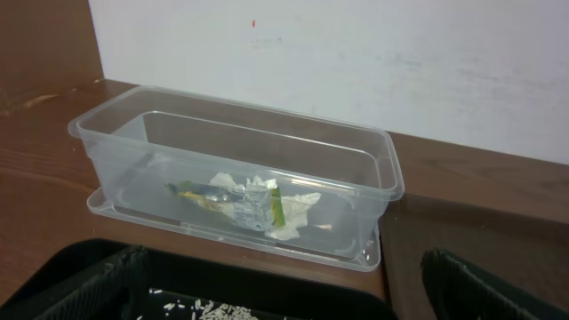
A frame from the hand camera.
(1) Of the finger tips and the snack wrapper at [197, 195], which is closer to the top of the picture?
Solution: the snack wrapper at [197, 195]
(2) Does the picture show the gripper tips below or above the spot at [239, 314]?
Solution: above
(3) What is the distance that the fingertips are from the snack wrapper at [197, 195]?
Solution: 21.6 cm
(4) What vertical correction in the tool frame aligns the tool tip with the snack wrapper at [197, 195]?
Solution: down 8.7 cm
